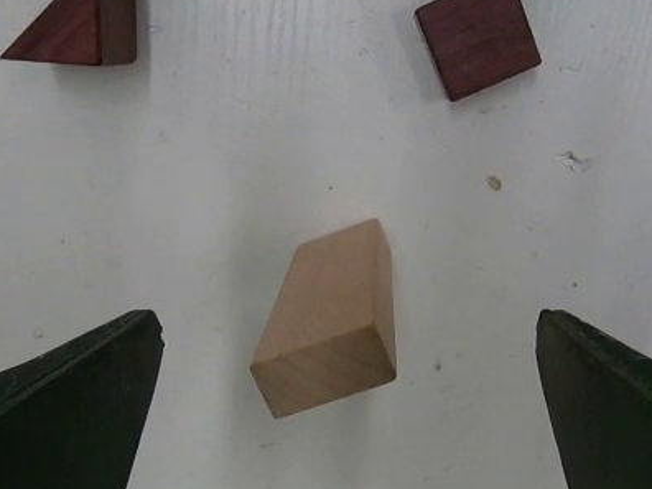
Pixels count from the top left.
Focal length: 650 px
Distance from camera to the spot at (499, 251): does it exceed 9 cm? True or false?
True.
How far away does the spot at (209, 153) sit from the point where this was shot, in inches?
Its depth is about 8.6 in.
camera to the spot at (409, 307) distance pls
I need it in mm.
Roughly 229 mm from the viewpoint.
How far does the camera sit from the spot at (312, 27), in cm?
It's 20.4 cm away.
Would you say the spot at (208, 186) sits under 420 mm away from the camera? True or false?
True.
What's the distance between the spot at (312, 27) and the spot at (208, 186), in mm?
63 mm or so.
